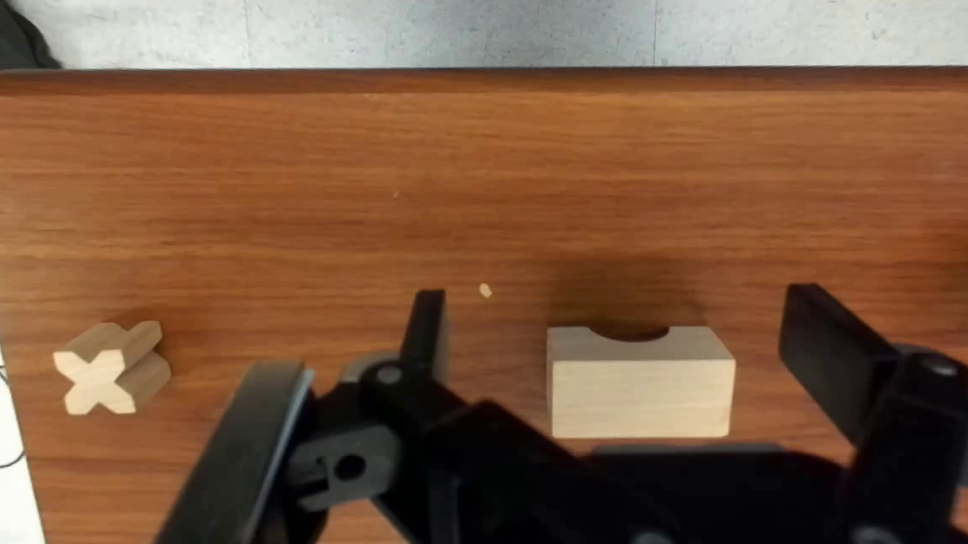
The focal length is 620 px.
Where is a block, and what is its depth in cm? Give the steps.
Position in the image: (631, 388)
Endpoints: (548, 382), (734, 381)
Size in the image = √((734 - 548)² + (382 - 381)²) = 186 px
Physical size ≈ 5.9 cm
Distance = focal length · physical size / size in the image = 620 · 5.9 / 186 = 19.7 cm
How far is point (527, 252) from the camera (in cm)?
21.9
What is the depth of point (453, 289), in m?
0.223
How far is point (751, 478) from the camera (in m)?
0.092
